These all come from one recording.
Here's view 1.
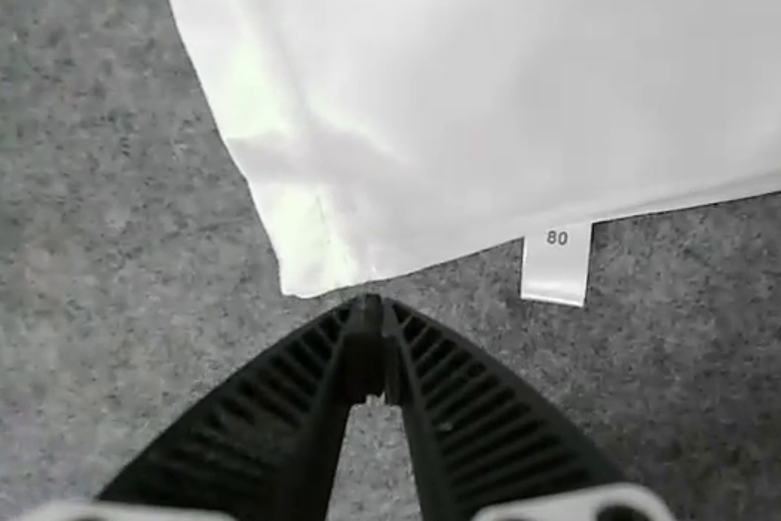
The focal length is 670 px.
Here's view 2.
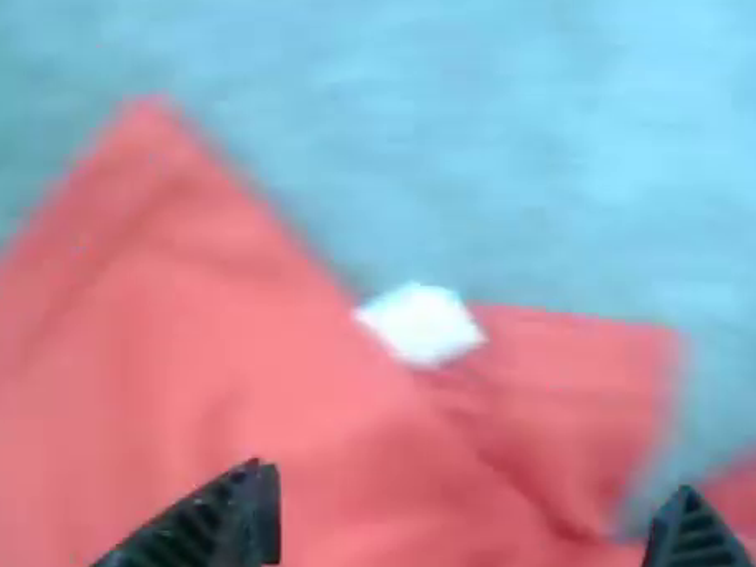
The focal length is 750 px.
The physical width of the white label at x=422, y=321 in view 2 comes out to 2.1 cm.
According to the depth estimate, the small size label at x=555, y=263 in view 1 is 15.7 cm from the camera.
